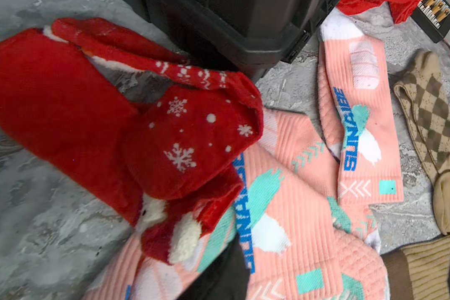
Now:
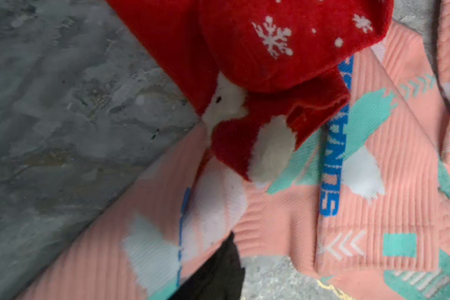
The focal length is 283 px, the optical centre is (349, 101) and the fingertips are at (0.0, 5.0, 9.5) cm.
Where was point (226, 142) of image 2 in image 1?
[151, 243]
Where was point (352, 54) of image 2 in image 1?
[240, 153]
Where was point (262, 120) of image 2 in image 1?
[176, 219]
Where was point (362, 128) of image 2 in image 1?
[261, 201]
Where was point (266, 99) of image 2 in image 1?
[180, 203]
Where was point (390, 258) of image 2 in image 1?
[305, 293]
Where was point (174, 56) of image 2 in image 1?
[108, 187]
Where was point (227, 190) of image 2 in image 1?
[162, 279]
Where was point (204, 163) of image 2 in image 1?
[141, 262]
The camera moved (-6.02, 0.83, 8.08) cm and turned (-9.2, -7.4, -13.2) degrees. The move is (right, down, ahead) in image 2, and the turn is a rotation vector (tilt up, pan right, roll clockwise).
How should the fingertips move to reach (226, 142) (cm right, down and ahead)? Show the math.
In image 1: (151, 243)
Lens distortion: small
Corrected for the turn = (151, 243) rotated by (9.2, 7.4, 13.2) degrees = (191, 144)
Parallax in x = 191 - 226 = -35 px
Pixels from centre = 191 - 349 = -158 px
Depth = (focal length × move right - pixels from centre × move ahead) / parallax = (283 × (-6.02) - (-158) × 8.08) / (-35) = (-1703.66 - (-1276.64)) / (-35) = -427.02 / (-35) = 12.2 cm
Right of the camera ≈ -5.4 cm
Down from the camera ≈ 1.6 cm
From the fingertips = (right, down, depth) - fingertips = (-5.4, 1.6, 12.2) - (0.0, 5.0, 9.5) = (-5.4, -3.4, 2.7) cm
Would closing now pinch that exact spot? no
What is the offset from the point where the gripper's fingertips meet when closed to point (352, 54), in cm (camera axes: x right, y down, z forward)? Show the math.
In image 1: (240, 153)
Lens distortion: small
Corrected for the turn = (240, 153) rotated by (9.2, 7.4, 13.2) degrees = (277, 85)
Parallax in x = 277 - 352 = -75 px
Pixels from centre = 277 - 349 = -72 px
Depth = (focal length × move right - pixels from centre × move ahead) / parallax = (283 × (-6.02) - (-72) × 8.08) / (-75) = (-1703.66 - (-581.76)) / (-75) = -1121.9 / (-75) = 15.0 cm
Right of the camera ≈ 0.1 cm
Down from the camera ≈ -2.3 cm
From the fingertips = (right, down, depth) - fingertips = (0.1, -2.3, 15.0) - (0.0, 5.0, 9.5) = (0.1, -7.3, 5.5) cm
Would closing now pinch that exact spot? no
